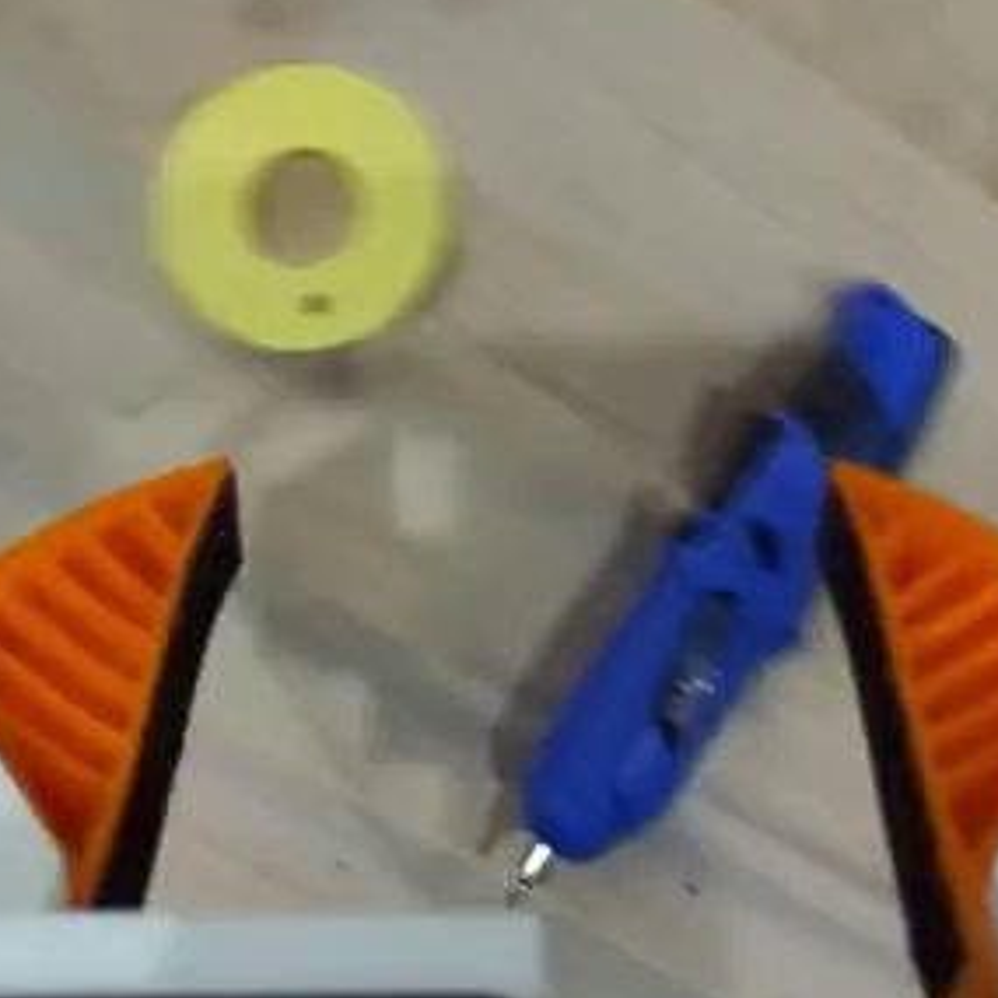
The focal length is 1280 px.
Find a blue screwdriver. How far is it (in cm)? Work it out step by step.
Location: (712, 618)
Opposite edges: (542, 877), (919, 316)
Span in the image = √((919 - 542)² + (877 - 316)²) = 676 px
True span ≈ 22.0 cm
Depth = focal length · true span / span in the image = 1280 · 22.0 / 676 = 41.7 cm
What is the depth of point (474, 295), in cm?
41.4
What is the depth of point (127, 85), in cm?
39.7
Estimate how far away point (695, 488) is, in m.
0.43
